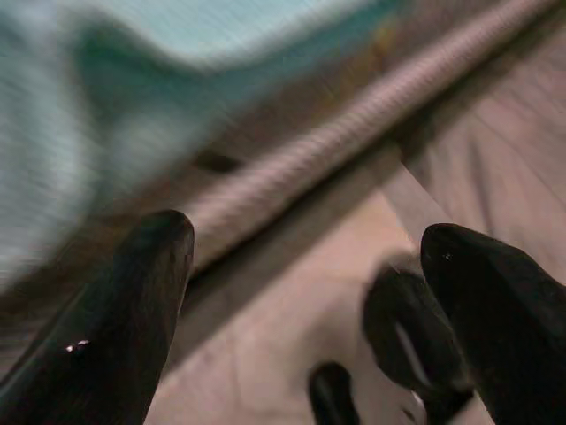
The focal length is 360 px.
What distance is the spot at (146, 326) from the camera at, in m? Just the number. 0.067
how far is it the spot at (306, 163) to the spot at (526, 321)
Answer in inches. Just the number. 6.0
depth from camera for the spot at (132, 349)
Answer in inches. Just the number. 2.5
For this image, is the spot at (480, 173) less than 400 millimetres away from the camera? No.
